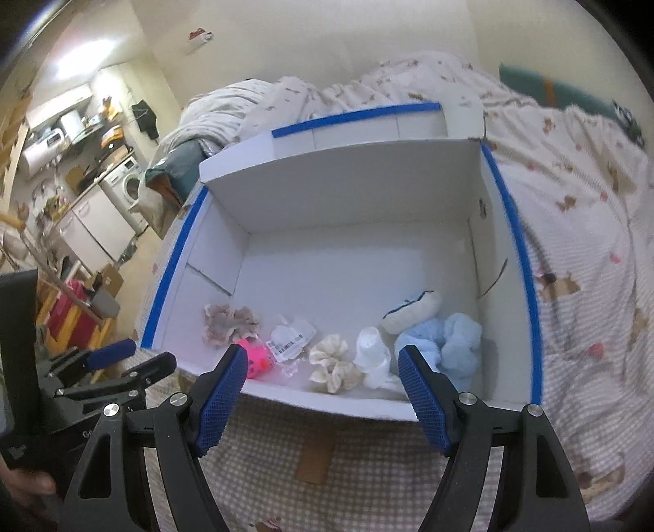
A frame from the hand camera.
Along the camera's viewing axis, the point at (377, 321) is 0.264 meters out.
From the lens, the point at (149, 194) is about 0.694 meters away.
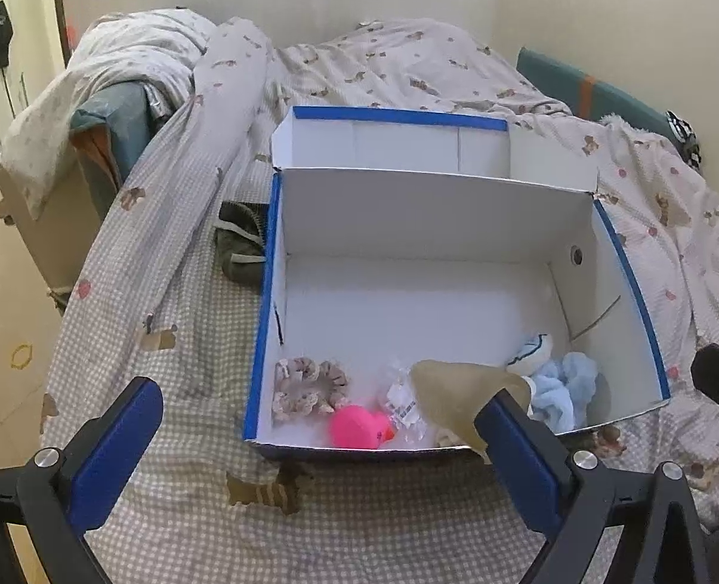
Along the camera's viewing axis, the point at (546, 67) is 1.191 meters out.
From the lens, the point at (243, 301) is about 0.400 meters away.
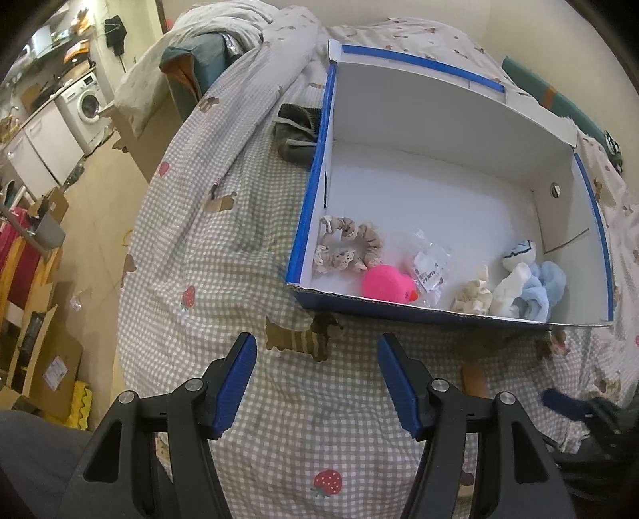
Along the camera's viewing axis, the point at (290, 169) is 0.320 meters out.
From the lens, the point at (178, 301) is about 0.236 meters away.
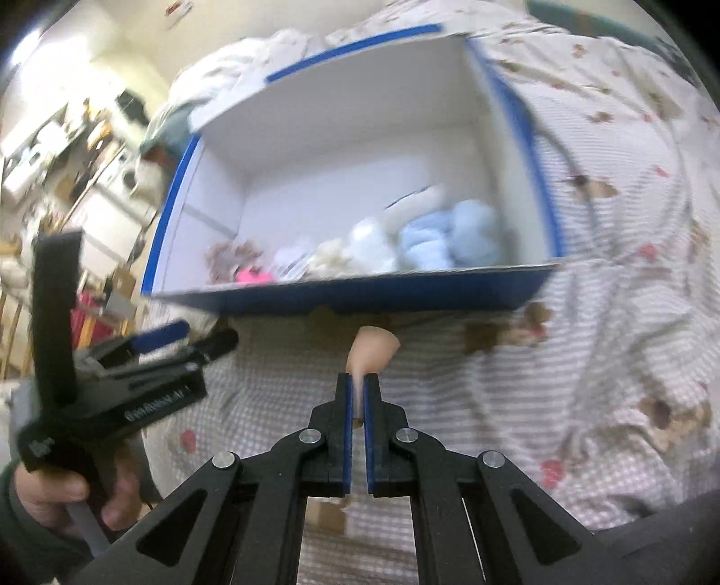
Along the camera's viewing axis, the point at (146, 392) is 0.101 meters out.
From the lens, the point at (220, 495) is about 0.051 meters away.
